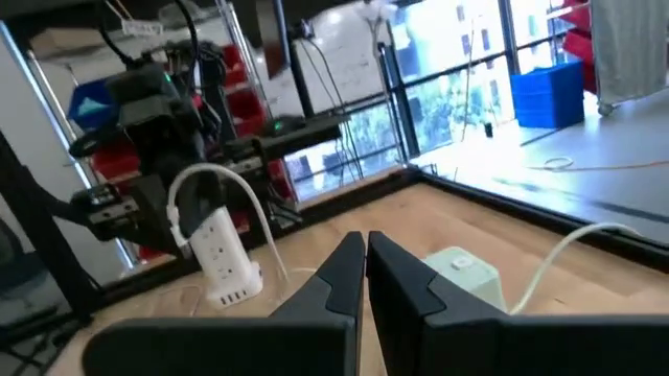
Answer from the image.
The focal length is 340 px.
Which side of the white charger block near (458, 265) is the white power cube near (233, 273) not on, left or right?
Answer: right
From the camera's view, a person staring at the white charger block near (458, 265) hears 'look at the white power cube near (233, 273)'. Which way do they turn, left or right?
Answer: left
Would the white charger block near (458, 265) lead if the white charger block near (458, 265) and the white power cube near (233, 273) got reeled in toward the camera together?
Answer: yes
